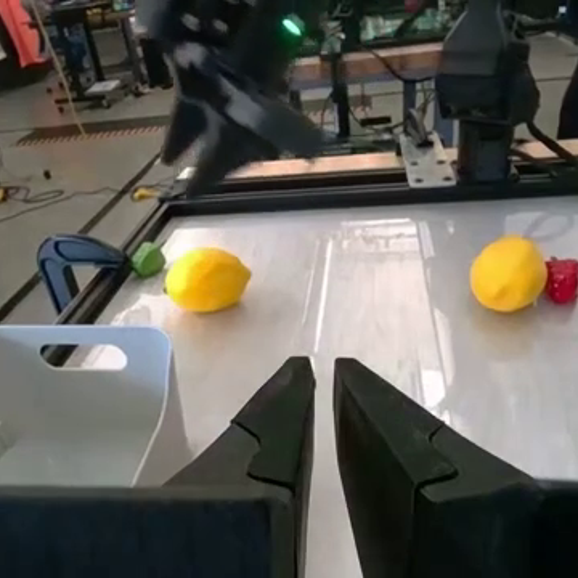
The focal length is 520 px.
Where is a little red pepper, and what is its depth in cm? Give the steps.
Location: (562, 267)
Edges: (561, 304), (564, 259)
Apparent size = √((564 − 561)² + (304 − 259)²) = 45 px
Actual size ≈ 3.4 cm
Depth = focal length × actual size ÷ apparent size = 520 × 3.4 ÷ 45 = 39.3 cm
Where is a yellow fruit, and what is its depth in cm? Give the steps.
Location: (206, 278)
Edges: (174, 264), (240, 297)
Apparent size = √((240 − 174)² + (297 − 264)²) = 74 px
Actual size ≈ 6.0 cm
Depth = focal length × actual size ÷ apparent size = 520 × 6.0 ÷ 74 = 42.2 cm
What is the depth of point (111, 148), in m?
4.00
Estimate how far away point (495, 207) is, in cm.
53.7
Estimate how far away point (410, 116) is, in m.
0.70
